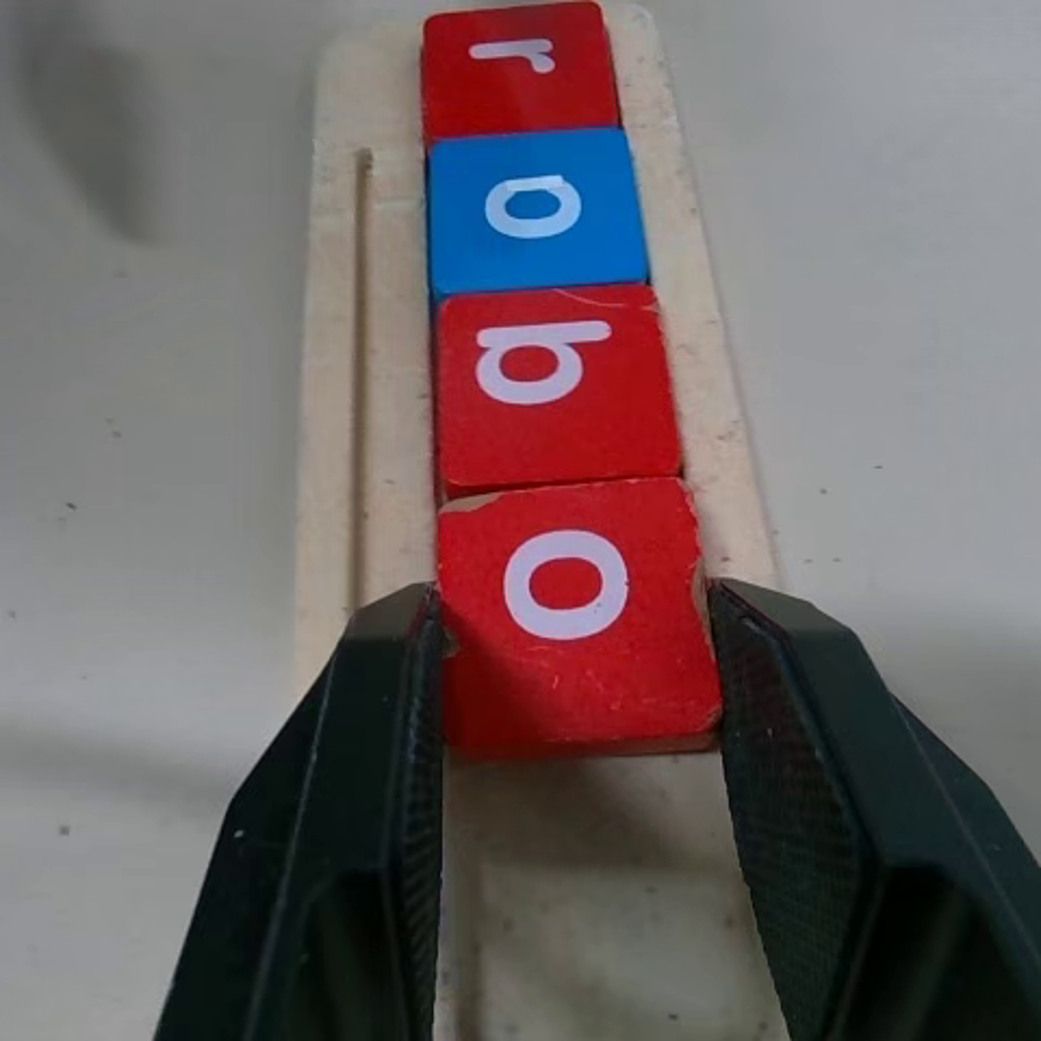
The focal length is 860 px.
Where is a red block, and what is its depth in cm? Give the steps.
Position in the image: (573, 590)
Opposite edges: (573, 487), (585, 751)
Size in the image = sqrt((585 - 573)**2 + (751 - 487)**2) = 264 px
Physical size ~ 3.0 cm
Depth = focal length * physical size / size in the image = 860 * 3.0 / 264 = 9.8 cm
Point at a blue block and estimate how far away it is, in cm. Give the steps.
Position in the image: (534, 211)
Opposite edges: (430, 220), (638, 202)
Size in the image = sqrt((638 - 430)**2 + (220 - 202)**2) = 209 px
Physical size ~ 3.0 cm
Depth = focal length * physical size / size in the image = 860 * 3.0 / 209 = 12.3 cm
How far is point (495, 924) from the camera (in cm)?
9.3
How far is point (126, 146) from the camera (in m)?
0.15
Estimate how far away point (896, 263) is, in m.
0.13
